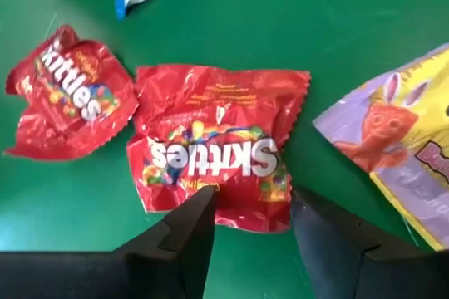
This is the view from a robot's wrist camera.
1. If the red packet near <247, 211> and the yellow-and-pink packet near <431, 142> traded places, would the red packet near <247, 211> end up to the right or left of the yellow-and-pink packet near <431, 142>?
right
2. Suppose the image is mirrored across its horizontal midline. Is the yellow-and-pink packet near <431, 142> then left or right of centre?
right
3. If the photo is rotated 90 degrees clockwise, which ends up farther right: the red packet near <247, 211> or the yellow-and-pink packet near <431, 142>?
the yellow-and-pink packet
